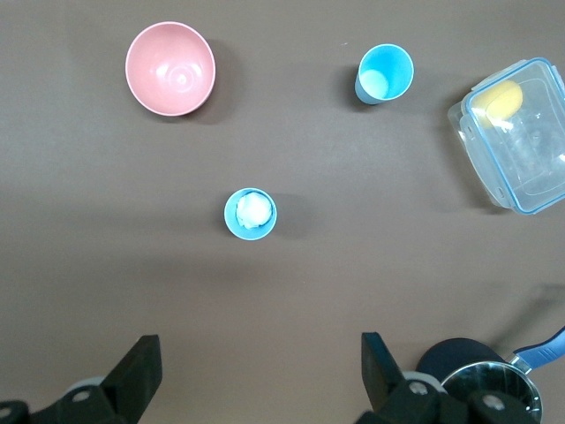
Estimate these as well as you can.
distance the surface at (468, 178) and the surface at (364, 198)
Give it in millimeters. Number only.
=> 176
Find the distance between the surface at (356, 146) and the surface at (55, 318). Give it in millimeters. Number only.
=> 611
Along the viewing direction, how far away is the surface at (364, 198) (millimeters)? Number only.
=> 573
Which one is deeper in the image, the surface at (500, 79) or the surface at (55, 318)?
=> surface at (55, 318)
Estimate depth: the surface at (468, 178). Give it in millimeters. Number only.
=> 567
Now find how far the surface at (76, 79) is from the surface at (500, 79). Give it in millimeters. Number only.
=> 656
